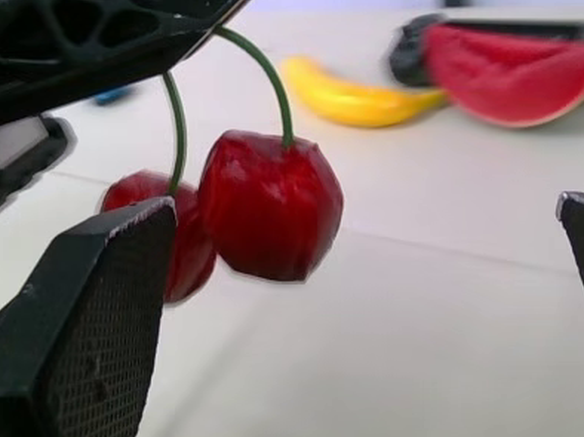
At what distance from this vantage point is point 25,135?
12.7 centimetres

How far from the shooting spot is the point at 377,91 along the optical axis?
0.474 meters

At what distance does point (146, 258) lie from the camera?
0.086 meters

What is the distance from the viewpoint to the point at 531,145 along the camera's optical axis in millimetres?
404

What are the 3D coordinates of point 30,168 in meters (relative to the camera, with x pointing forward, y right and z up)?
(0.129, -0.057, 0.011)

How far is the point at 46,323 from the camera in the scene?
0.207 ft

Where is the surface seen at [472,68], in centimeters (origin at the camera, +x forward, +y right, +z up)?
(43.3, 13.9, 11.5)

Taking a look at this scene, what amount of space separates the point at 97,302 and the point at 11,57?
54 millimetres

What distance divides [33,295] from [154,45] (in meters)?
0.045

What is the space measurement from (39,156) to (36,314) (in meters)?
0.079

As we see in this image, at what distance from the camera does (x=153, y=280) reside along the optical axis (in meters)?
0.089

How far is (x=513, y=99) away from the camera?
1.353 ft

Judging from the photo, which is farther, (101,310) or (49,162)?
(49,162)

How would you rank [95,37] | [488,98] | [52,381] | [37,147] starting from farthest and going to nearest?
[488,98] → [37,147] → [95,37] → [52,381]

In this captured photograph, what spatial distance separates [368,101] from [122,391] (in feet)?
1.379

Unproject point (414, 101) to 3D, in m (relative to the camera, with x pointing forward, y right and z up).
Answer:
(0.465, 0.100, 0.096)

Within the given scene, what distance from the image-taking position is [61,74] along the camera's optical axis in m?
0.098

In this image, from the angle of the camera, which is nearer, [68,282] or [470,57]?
[68,282]

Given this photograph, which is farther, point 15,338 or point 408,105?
point 408,105

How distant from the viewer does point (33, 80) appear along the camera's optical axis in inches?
3.92

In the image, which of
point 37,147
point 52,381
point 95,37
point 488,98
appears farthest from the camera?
point 488,98

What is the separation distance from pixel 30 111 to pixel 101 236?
0.145 feet

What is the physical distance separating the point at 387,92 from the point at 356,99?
0.026m
